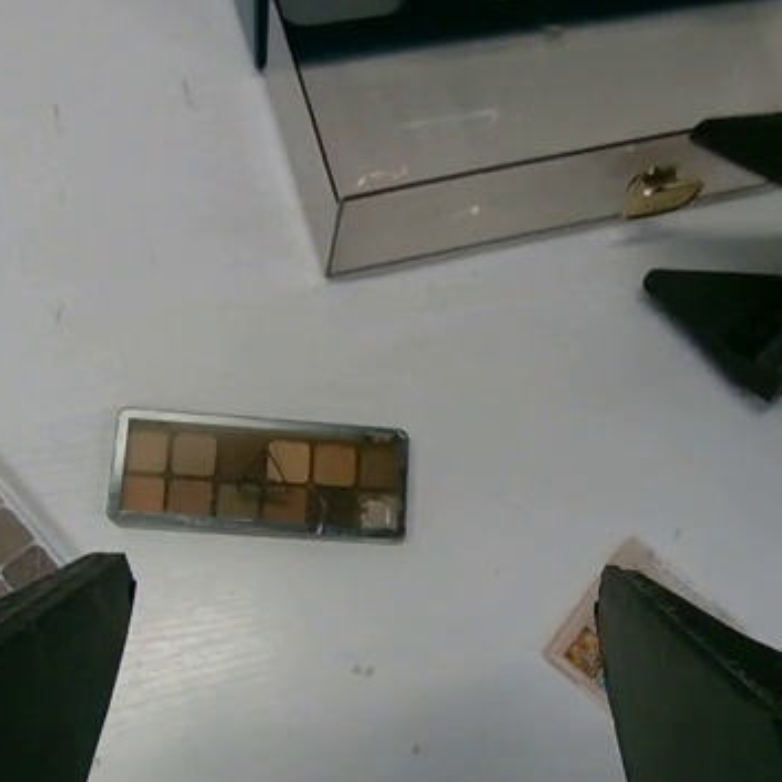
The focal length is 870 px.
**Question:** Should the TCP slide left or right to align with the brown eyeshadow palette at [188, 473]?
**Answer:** left

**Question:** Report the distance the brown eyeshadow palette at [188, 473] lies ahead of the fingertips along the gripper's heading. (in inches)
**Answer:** 6.4 inches

